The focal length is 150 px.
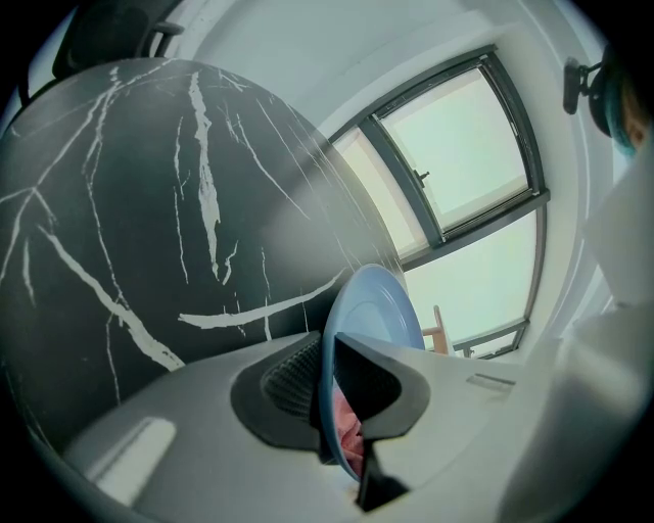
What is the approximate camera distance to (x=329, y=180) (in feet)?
0.990

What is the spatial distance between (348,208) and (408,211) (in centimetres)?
73.7

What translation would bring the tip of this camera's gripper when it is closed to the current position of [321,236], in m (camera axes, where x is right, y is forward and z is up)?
(-0.013, 0.082, 0.081)

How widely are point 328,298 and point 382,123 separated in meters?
0.948

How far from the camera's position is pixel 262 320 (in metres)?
0.095

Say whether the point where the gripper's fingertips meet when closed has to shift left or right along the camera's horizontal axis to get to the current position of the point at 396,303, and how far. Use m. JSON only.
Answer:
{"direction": "right", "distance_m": 0.100}

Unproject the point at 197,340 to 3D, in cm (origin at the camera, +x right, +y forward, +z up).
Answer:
(-6.7, 6.2, -4.3)

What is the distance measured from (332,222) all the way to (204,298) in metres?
0.194

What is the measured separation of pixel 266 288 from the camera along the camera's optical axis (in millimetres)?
108

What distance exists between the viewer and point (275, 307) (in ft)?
0.350

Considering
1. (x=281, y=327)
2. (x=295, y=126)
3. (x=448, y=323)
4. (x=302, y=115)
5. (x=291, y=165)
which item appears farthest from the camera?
(x=448, y=323)

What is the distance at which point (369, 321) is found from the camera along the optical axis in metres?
0.170

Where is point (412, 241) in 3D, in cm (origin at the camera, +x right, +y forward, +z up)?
(59.6, 97.3, 11.7)

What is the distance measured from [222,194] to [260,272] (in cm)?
7.2

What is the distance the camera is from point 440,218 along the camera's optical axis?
33.20 inches

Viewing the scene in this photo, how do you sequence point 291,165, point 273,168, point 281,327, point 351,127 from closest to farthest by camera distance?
1. point 281,327
2. point 273,168
3. point 291,165
4. point 351,127

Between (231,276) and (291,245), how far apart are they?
0.066m

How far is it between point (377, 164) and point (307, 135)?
0.577m

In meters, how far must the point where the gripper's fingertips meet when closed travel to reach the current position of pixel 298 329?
0.029

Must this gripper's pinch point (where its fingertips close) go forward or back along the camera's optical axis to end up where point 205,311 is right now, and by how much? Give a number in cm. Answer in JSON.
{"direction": "back", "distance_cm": 3.8}

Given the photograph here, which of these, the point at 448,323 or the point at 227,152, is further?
the point at 448,323

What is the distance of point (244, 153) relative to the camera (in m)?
0.143

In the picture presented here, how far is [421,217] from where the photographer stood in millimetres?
821

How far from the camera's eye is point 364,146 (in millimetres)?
714

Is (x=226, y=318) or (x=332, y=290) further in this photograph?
(x=332, y=290)

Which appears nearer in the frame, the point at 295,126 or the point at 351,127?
the point at 295,126

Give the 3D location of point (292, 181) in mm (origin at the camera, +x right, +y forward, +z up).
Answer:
(-44, 194, 105)
